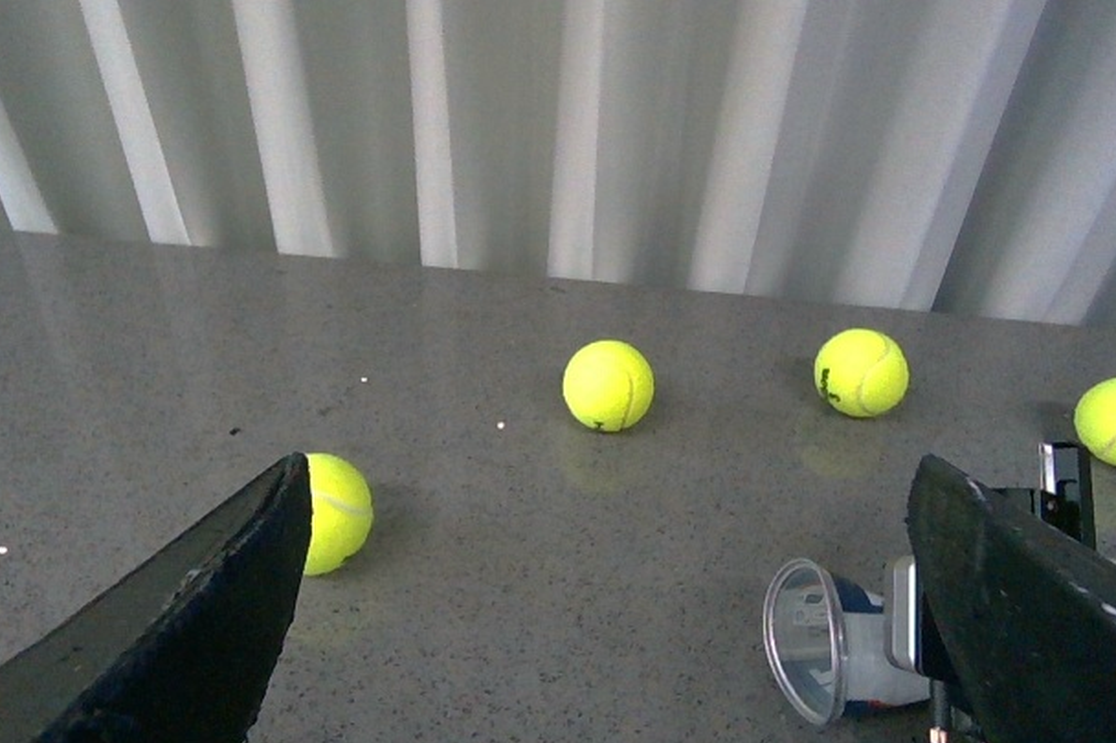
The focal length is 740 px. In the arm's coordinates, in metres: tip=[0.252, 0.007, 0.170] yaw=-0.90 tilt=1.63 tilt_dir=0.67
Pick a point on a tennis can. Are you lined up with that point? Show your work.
Tennis can: at (830, 635)
Going straight down, the gripper lands: below the image
Gap right in the image: about 0.131 m
Gap up in the image: about 0.154 m
Image right, in the arm's axes = (cos(yaw), sin(yaw)) = (cos(-0.90), sin(-0.90)) = (0.622, -0.783)
Image up, in the arm's axes = (-sin(yaw), cos(yaw)) = (0.783, 0.622)
Move = gap right * image right + gap up * image up = 0.131 * (0.622, -0.783) + 0.154 * (0.783, 0.622) = (0.202, -0.007) m
New position = tip + move = (0.252, 0.007) + (0.202, -0.007) = (0.454, 0.000) m
Length of the move = sqrt(0.202^2 + (-0.007)^2) = 0.202 m
Lined up (within 0.02 m)? 0.202 >= 0.02, so no
